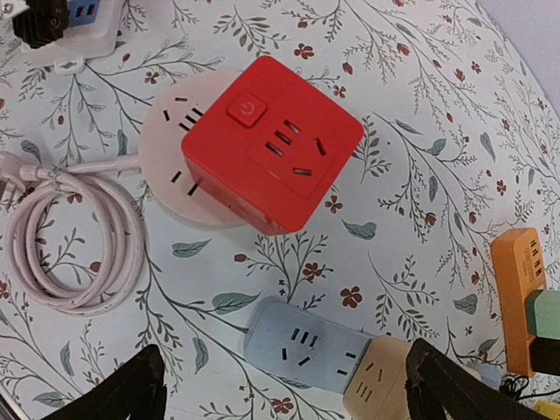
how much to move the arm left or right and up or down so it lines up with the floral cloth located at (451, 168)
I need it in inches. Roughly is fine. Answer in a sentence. Aligning the claw with the floral cloth in the gripper's own frame takes 6 inches right and 1 inch up.
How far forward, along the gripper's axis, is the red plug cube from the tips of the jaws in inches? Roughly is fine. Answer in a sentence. Along where the gripper points, the separation between its tips and the red plug cube is 2 inches.
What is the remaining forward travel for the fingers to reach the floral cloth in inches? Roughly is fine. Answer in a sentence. Looking down the gripper's axis, the fingertips are behind the floral cloth by 7 inches.
